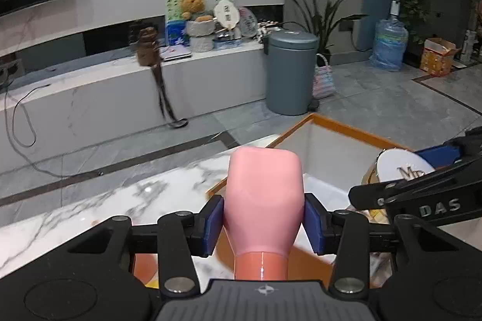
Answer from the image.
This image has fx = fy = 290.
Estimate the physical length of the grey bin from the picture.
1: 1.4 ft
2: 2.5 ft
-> 1
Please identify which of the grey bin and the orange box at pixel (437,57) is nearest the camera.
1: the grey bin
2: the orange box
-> 1
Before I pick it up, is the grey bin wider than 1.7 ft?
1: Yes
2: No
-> 2
